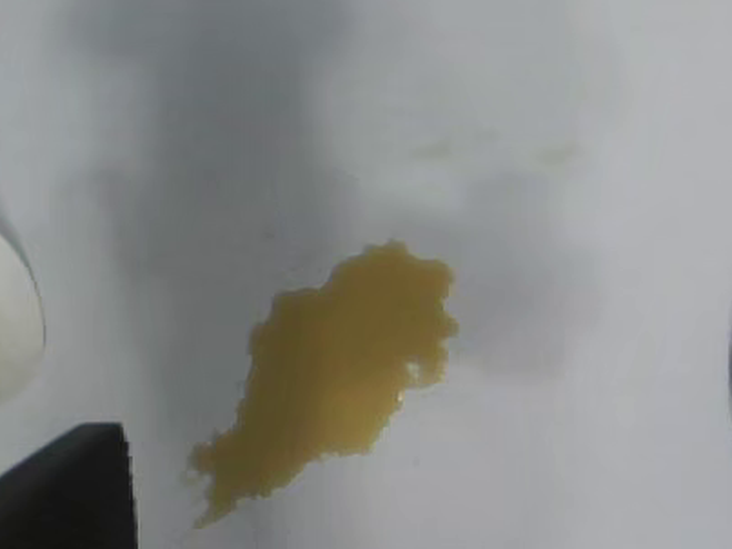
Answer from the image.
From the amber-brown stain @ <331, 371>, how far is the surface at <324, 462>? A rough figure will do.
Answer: About 3 centimeters.
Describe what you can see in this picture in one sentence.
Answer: An irregular yellowish-brown patch, which looks like a spill or stain, lies on a pale, shadowed surface, with part of a rounded white object at the left edge and a dark shape in the bottom-left corner.
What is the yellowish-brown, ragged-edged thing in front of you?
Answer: A spill or stain
